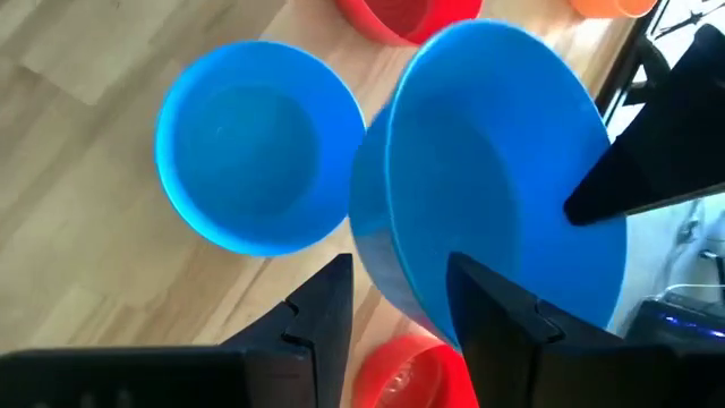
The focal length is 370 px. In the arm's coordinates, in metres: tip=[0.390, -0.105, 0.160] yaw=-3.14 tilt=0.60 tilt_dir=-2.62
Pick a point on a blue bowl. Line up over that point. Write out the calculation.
Blue bowl: pixel (261, 126)
Where the gripper would land: (403, 267)
Error right in the image ~ 0.000 m
Error up in the image ~ 0.061 m
Image right, in the arm's axes = (cos(yaw), sin(yaw)) = (cos(-3.14), sin(-3.14)) = (-1.000, -0.002)
Image up, in the arm's axes = (-sin(yaw), cos(yaw)) = (0.002, -1.000)
Move = error right * image right + error up * image up = 0.000 * (-1.000, -0.002) + 0.061 * (0.002, -1.000) = (0.000, -0.061) m
Target = tip + move = (0.390, -0.105) + (0.000, -0.061) = (0.390, -0.166) m
Distance to move = sqrt(0.000**2 + (-0.061)**2) = 0.061 m
Lined up before the move (within 0.02 m)? 0.061 >= 0.02, so no
